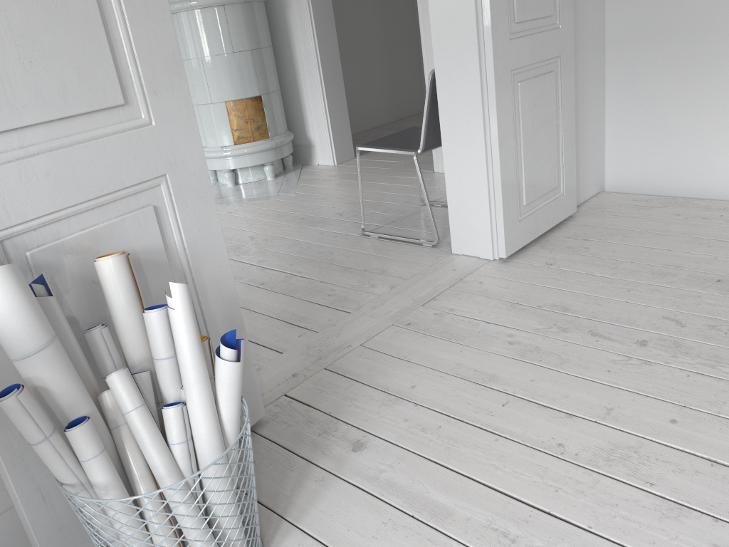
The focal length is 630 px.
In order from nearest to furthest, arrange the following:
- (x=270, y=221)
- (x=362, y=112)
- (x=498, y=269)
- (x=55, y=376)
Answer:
(x=55, y=376) → (x=498, y=269) → (x=270, y=221) → (x=362, y=112)

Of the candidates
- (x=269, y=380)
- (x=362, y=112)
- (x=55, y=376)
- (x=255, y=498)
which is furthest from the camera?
(x=362, y=112)

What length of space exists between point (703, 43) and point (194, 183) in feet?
8.29

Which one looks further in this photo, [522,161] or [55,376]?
[522,161]

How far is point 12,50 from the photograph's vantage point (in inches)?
45.4

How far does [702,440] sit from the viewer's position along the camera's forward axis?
151cm

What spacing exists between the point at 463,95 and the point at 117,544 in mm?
2000

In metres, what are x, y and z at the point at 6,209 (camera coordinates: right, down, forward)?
(-0.67, -0.12, 1.17)

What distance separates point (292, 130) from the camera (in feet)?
17.0

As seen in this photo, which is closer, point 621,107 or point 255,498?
point 255,498

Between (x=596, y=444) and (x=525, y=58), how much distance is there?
1.62 meters

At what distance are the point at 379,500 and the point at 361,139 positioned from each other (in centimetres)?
479

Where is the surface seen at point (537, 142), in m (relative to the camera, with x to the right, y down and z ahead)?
(0.74, -0.55, 2.71)

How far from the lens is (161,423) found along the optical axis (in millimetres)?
1349

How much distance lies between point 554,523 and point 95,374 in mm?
1030

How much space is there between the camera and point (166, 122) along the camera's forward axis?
4.74 feet

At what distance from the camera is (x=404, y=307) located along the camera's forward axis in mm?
2417

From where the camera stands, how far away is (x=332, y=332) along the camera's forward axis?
229cm

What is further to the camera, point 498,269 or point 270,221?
point 270,221

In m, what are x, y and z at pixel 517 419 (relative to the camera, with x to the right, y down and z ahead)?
(0.41, 0.40, 1.68)

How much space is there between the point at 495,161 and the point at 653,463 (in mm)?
1389

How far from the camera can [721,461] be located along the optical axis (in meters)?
1.44

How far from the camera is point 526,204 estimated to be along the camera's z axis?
8.93ft
